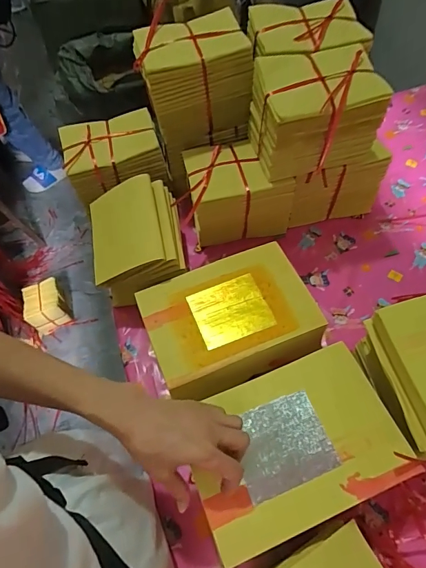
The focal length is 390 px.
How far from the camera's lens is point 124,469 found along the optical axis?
0.480 meters

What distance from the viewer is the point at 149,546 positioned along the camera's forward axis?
381mm

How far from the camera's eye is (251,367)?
0.512 meters

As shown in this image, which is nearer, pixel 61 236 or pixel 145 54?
pixel 145 54

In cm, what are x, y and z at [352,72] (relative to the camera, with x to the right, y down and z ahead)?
(18.4, -28.0, 51.6)

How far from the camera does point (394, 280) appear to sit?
2.131 feet

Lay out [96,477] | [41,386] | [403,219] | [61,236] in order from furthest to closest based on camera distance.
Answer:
1. [61,236]
2. [403,219]
3. [96,477]
4. [41,386]

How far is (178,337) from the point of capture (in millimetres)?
525

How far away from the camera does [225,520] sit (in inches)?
15.53

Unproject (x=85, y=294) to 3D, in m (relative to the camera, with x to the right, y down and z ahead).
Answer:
(-0.509, 0.043, 1.556)

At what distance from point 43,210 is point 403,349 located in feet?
5.537

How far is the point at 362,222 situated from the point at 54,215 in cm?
144.6

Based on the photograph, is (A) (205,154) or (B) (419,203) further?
(B) (419,203)

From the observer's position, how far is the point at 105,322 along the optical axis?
4.868 ft

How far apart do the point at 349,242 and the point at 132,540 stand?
0.553 meters

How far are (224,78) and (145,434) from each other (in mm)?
501

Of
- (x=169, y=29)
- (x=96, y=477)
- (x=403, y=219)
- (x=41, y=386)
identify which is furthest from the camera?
(x=403, y=219)

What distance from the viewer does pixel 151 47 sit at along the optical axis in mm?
574

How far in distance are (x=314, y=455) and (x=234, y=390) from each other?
113 mm

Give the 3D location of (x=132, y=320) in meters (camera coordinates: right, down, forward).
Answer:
(-0.133, 0.059, 0.639)

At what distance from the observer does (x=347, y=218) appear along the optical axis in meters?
0.720

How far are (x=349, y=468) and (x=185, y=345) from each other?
239mm

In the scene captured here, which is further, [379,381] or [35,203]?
[35,203]
